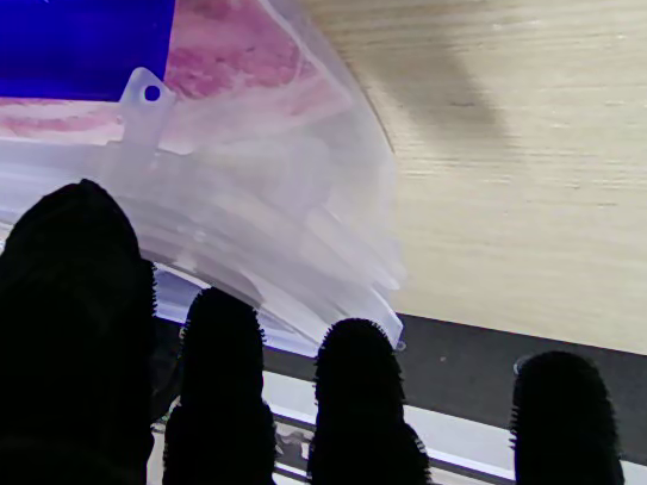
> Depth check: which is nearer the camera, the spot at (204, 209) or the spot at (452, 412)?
the spot at (204, 209)
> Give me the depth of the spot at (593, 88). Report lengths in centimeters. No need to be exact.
18cm
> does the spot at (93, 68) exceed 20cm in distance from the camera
no
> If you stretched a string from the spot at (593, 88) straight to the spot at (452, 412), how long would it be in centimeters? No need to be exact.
36cm
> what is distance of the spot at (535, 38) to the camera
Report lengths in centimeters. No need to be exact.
17cm
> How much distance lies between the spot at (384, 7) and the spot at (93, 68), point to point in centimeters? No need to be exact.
7cm
